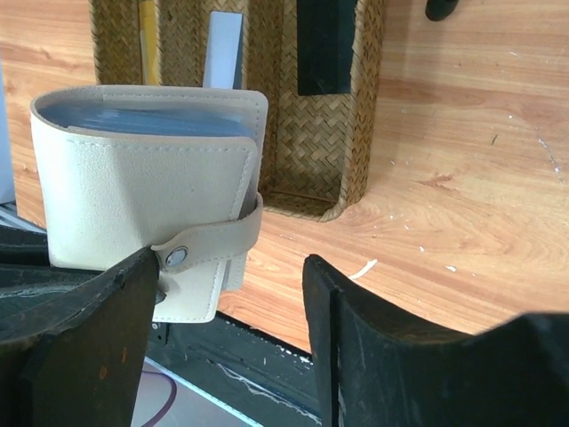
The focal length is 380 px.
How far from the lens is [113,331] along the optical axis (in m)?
0.092

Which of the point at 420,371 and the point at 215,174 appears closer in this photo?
the point at 420,371

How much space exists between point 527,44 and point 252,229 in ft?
0.771

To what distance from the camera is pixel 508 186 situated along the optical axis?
286mm

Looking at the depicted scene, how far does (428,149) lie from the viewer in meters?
0.302

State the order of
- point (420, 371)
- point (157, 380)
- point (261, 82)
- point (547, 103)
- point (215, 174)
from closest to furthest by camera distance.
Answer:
1. point (420, 371)
2. point (215, 174)
3. point (547, 103)
4. point (261, 82)
5. point (157, 380)

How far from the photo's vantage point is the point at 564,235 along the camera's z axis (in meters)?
0.280

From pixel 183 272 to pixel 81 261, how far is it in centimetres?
3.9

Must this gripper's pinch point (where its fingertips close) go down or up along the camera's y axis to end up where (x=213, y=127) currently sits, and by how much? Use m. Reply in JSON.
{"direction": "up", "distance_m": 0.046}

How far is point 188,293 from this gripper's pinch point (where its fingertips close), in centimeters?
2.4

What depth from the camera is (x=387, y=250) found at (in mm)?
337

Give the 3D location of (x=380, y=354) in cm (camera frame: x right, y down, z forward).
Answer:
(1.5, 2.2, 6.3)

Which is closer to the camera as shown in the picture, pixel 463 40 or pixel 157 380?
pixel 463 40

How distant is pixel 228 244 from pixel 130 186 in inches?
1.60

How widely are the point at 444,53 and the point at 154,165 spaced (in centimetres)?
24.5

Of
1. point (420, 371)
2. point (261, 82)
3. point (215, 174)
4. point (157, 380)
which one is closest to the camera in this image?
point (420, 371)

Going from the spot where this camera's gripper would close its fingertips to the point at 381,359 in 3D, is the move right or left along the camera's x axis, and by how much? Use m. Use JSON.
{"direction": "right", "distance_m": 0.037}

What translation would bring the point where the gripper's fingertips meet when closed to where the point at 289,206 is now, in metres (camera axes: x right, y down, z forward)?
(0.025, -0.023, 0.166)

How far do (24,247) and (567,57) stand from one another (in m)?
0.320

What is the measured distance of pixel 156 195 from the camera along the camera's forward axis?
123 millimetres

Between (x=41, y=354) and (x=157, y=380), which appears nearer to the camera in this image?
(x=41, y=354)

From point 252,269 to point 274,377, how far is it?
13.0 cm

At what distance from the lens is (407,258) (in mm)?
331

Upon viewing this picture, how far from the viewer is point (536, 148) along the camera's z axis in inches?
10.77

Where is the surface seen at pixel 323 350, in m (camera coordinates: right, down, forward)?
(0.010, 0.037, 0.105)

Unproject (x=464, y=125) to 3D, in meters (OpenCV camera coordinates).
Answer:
(0.129, -0.063, 0.287)

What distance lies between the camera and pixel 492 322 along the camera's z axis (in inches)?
12.43
